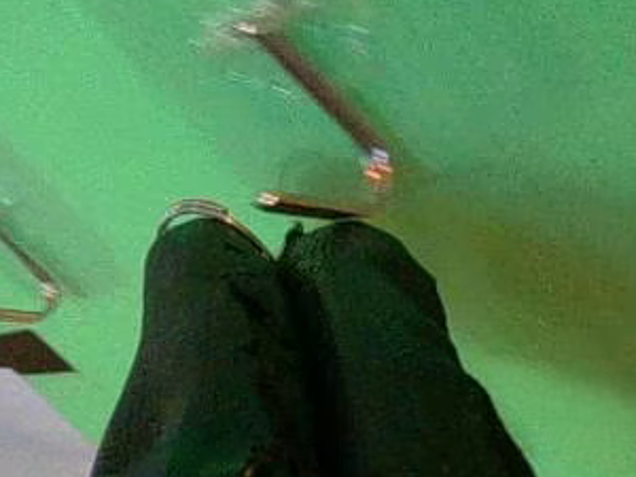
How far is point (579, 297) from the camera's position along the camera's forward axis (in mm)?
116

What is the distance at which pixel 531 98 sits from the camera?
0.10 m

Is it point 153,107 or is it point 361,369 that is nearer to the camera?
point 361,369

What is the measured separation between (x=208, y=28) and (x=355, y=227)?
0.03m

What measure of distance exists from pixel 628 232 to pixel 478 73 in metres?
0.03

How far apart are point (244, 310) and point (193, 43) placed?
0.05 meters

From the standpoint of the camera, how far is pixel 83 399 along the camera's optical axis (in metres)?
0.26

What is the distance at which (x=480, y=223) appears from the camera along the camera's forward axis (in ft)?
0.37

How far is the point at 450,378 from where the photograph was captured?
7.6cm

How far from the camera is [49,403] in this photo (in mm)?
297

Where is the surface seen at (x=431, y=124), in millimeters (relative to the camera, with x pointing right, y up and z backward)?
(13, 14, -105)

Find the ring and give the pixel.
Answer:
[198,213]

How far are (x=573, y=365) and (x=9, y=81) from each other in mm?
106

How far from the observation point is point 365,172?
0.11 metres

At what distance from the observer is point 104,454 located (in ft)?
0.23

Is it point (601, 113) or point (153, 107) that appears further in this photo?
point (153, 107)

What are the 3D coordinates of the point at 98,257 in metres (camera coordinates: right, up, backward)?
(-0.048, -0.004, -0.182)
